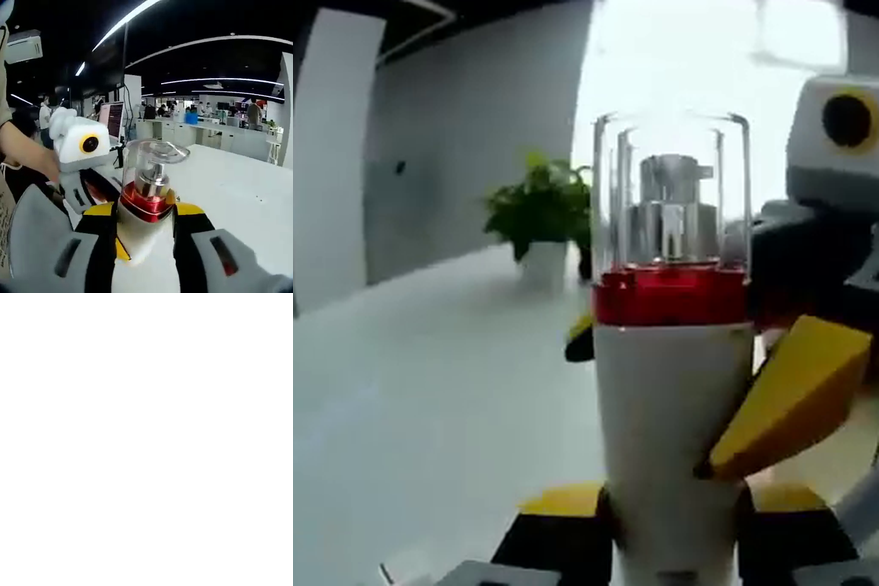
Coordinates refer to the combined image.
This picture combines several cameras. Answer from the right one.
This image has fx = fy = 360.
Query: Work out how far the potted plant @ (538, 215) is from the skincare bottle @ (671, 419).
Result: 88.8 centimetres.
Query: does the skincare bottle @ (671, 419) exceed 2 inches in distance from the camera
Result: Yes.
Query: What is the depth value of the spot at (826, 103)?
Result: 11.1 centimetres.
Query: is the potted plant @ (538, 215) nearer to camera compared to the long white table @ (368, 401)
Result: No.
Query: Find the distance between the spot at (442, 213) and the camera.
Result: 267.1 centimetres.
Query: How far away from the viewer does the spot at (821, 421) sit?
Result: 6.6 centimetres.
